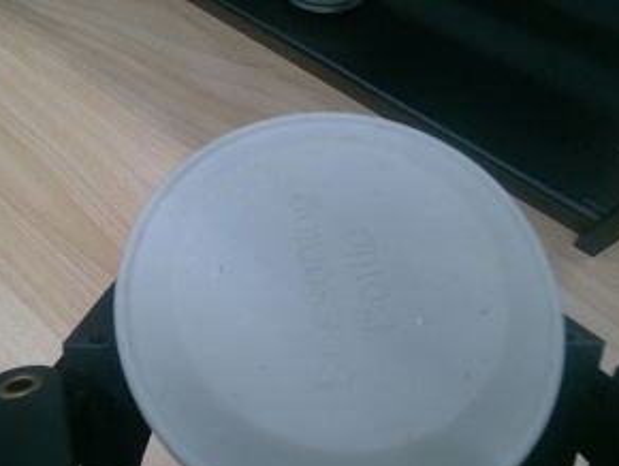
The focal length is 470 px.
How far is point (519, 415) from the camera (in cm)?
6.4
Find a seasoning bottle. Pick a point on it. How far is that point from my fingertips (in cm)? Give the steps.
Where the fingertips would meet: pixel (298, 283), depth ≈ 11.2 cm
Seasoning bottle: pixel (338, 311), depth ≈ 7.1 cm
Forward = object depth - fingertip depth = 7.1 - 11.2 = -4.1 cm
Right of the fingertips ≈ 0.3 cm
Down from the fingertips ≈ 0.2 cm
Total distance = sqrt(forward^2 + right^2 + down^2) = sqrt((-4.1)^2 + 0.3^2 + 0.2^2) = 4.1 cm
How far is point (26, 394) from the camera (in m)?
0.066
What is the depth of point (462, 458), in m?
0.062
